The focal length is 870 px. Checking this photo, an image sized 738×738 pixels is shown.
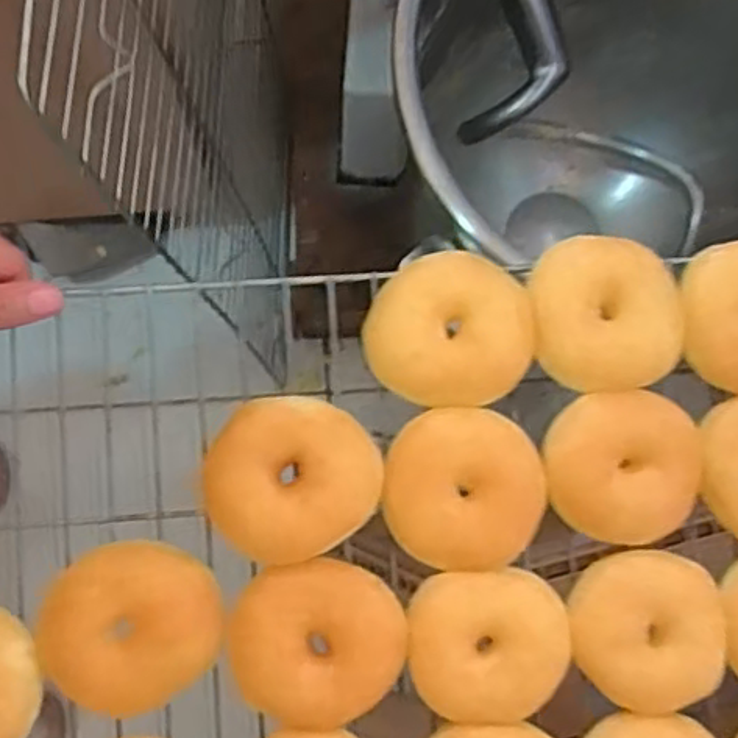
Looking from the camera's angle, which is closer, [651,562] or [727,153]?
[651,562]

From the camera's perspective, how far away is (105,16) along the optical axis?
0.399 metres

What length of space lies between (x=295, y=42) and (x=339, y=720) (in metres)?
0.719

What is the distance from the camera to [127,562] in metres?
0.352

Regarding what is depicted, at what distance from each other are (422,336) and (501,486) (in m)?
0.072

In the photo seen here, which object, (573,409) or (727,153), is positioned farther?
(727,153)

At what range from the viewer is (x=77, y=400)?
2.936ft

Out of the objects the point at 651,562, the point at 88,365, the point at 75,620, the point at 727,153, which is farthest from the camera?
the point at 88,365

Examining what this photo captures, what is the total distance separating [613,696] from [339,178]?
1.918ft

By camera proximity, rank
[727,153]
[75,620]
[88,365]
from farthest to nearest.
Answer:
[88,365] → [727,153] → [75,620]

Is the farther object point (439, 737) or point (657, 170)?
point (657, 170)

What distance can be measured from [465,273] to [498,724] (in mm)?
190

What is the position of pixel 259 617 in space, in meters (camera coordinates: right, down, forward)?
(-0.045, 0.102, 0.352)

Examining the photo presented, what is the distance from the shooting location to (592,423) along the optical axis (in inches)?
14.89

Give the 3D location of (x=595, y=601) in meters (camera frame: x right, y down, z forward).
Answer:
(0.097, 0.100, 0.372)

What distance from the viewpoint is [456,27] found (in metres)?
0.693

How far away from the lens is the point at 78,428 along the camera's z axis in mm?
900

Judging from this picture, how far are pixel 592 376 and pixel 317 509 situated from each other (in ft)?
0.449

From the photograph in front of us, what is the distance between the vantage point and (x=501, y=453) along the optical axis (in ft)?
1.212

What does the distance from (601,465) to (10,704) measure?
26.1cm

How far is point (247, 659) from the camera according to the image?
350 millimetres

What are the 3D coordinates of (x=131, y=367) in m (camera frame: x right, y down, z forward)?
(-0.246, -0.001, 0.897)

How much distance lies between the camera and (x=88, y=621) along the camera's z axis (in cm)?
34.2
